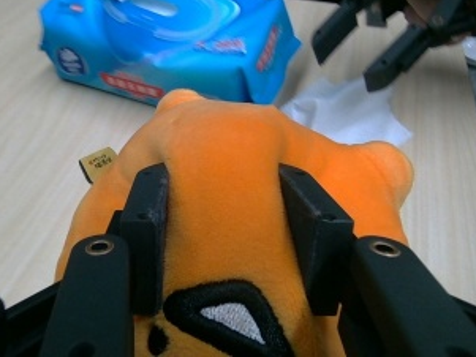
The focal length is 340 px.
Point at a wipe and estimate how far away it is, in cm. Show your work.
Pixel: (347, 112)
Edge pixels: (282, 107), (391, 113)
Apparent size = √((391 − 282)² + (113 − 107)²) = 109 px
Physical size ≈ 9.1 cm
Depth = focal length × physical size ÷ apparent size = 340 × 9.1 ÷ 109 = 28.4 cm
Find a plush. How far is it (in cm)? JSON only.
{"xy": [220, 142], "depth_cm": 9.5}
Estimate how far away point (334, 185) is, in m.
0.111
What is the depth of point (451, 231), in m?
0.225
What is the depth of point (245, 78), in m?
0.243
